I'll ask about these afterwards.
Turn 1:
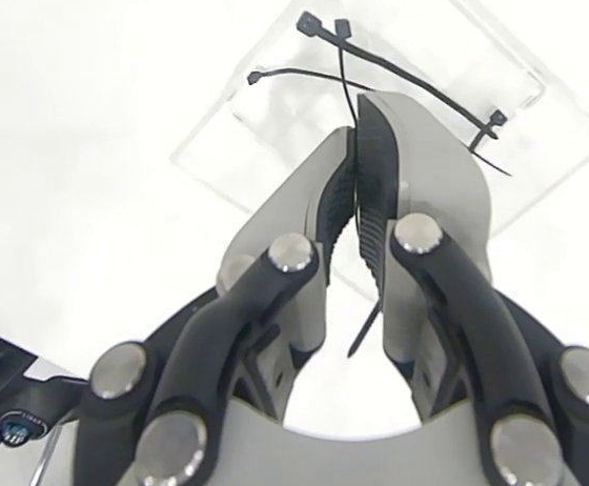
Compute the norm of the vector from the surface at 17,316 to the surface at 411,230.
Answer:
Around 224 mm
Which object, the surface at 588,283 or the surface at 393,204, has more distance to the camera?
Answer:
The surface at 588,283
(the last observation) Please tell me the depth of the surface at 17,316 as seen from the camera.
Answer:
Around 253 mm
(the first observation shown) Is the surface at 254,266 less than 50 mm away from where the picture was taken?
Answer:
No
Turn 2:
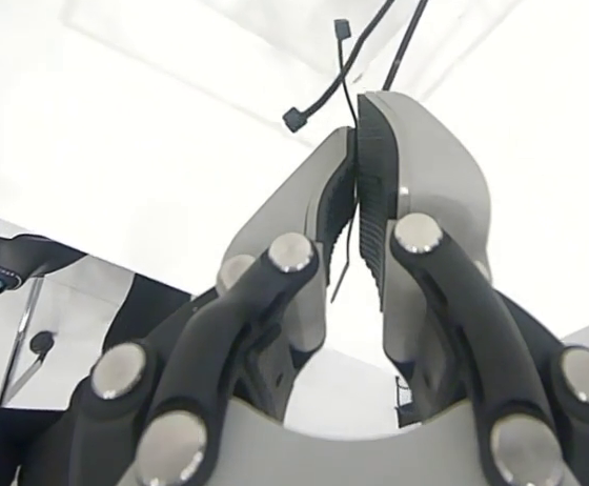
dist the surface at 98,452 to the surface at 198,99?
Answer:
Around 136 mm
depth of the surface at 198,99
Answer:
Around 182 mm
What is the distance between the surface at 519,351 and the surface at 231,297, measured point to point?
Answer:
Around 45 mm
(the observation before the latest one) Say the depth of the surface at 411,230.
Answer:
Around 86 mm
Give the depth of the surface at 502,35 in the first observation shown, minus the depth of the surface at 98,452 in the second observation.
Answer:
69 mm
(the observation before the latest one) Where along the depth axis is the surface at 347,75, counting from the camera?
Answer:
Around 160 mm
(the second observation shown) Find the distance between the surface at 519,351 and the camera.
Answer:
Around 71 mm
